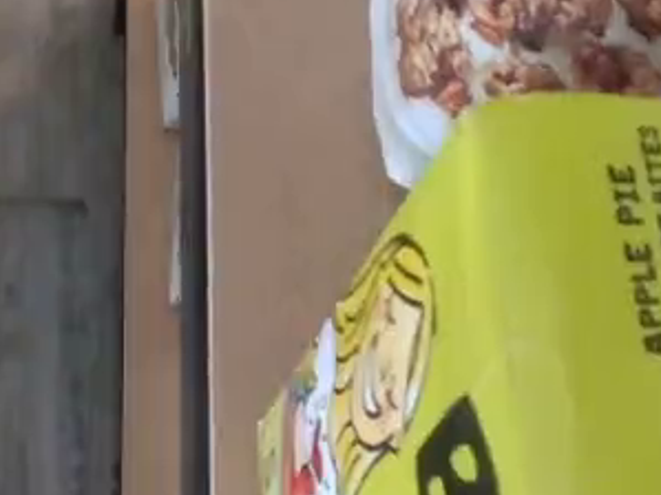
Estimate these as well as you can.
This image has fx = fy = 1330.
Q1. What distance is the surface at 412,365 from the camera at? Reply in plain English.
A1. About 19.9 centimetres.

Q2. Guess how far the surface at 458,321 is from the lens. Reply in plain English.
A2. The depth is 18.2 centimetres.

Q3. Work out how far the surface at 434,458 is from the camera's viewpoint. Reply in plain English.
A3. The camera is 18.8 centimetres from the surface at 434,458.

